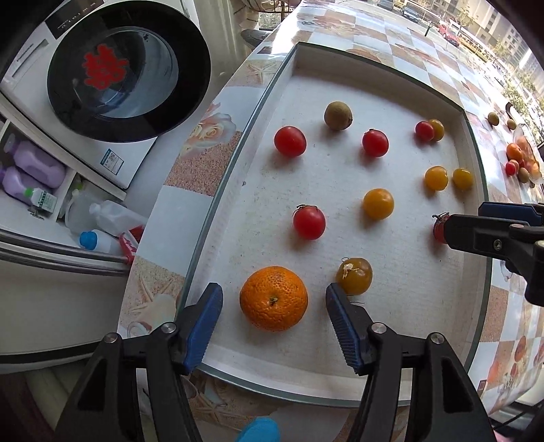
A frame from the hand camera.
Q1. Order pixel <442, 281> and pixel <176, 88> by distance to the camera: which is closest?
A1. pixel <442, 281>

Q2. Order pixel <137, 224> and pixel <177, 197> by distance to the camera: which is closest?
A2. pixel <177, 197>

Q3. Order pixel <229, 138> and pixel <207, 230> by distance to the camera: which is closest?
A3. pixel <207, 230>

Q4. How far is pixel <245, 384> from where the picture was taken? Round it.
A4. 0.09 m

Q5. How distant is pixel <245, 384> from pixel <137, 224>? Round it.
A5. 0.71 m

